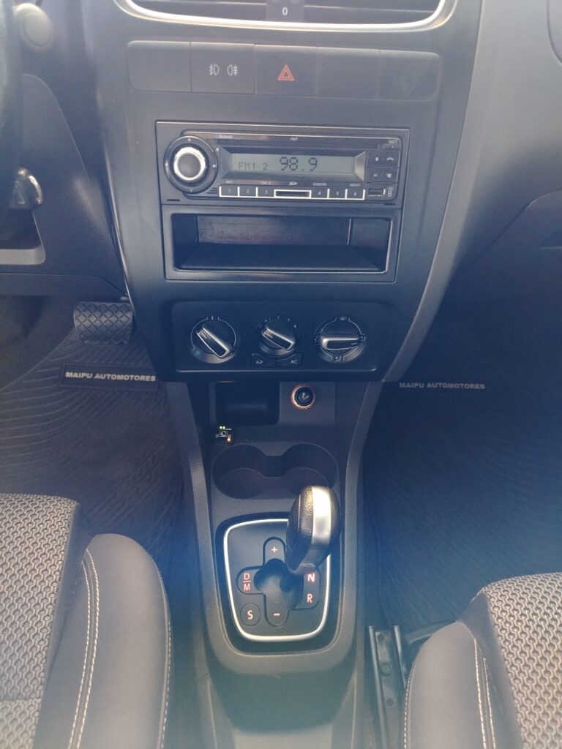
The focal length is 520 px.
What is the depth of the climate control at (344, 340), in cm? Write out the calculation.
Endpoints: (315, 340), (366, 340)
Actual size ≈ 4.2 cm
Size in the image = 366 − 315 = 51 px
Distance = focal length × actual size ÷ size in the image = 520 × 4.2 ÷ 51 = 42.8 cm
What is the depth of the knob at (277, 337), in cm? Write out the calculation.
Endpoints: (280, 316), (280, 358)
Actual size ≈ 3.5 cm
Size in the image = 358 − 316 = 42 px
Distance = focal length × actual size ÷ size in the image = 520 × 3.5 ÷ 42 = 43.3 cm
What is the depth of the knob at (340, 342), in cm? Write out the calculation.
Endpoints: (315, 340), (366, 340)
Actual size ≈ 4.2 cm
Size in the image = 366 − 315 = 51 px
Distance = focal length × actual size ÷ size in the image = 520 × 4.2 ÷ 51 = 42.8 cm
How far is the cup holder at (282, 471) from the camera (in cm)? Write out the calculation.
Endpoints: (212, 471), (337, 471)
Actual size ≈ 14.9 cm
Size in the image = 337 − 212 = 125 px
Distance = focal length × actual size ÷ size in the image = 520 × 14.9 ÷ 125 = 62.0 cm
